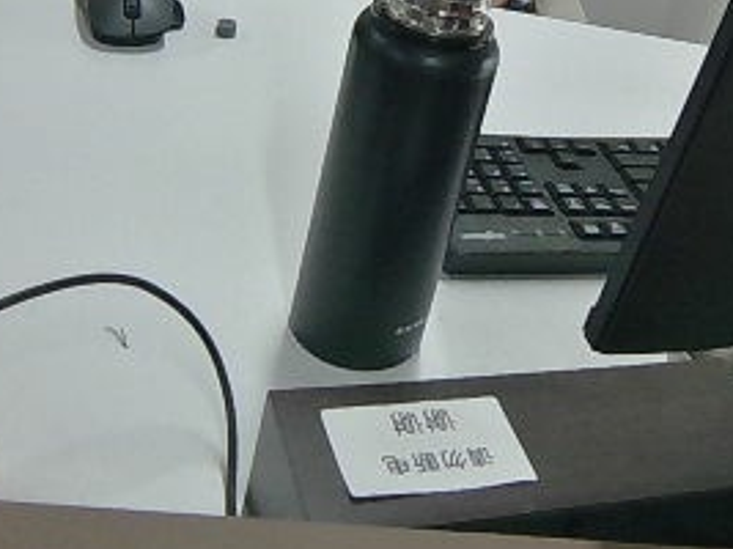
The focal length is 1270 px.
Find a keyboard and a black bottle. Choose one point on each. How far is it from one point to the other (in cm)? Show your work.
Keyboard: at (550, 201), depth: about 80.5 cm
Black bottle: at (424, 56), depth: about 57.2 cm
Offset across the image: about 10.4 cm
Depth offset = 80.5 - 57.2 = 23.3 cm
Straight-line distance = sqrt(offset across the image^2 + depth offset^2) = sqrt(10.4^2 + 23.3^2) = 25.5 cm
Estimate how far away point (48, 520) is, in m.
0.394
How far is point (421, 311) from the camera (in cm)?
65.1
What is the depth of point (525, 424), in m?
0.544
